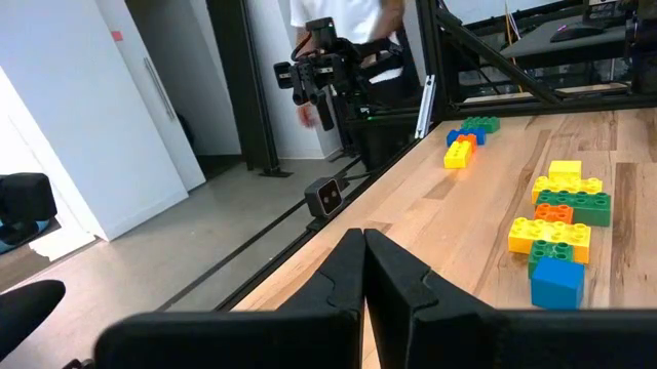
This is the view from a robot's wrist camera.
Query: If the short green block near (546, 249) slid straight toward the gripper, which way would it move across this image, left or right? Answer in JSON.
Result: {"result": "left"}
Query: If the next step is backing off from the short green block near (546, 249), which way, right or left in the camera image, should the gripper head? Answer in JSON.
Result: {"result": "left"}
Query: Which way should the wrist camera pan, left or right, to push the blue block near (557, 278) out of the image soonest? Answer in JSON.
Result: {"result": "left"}
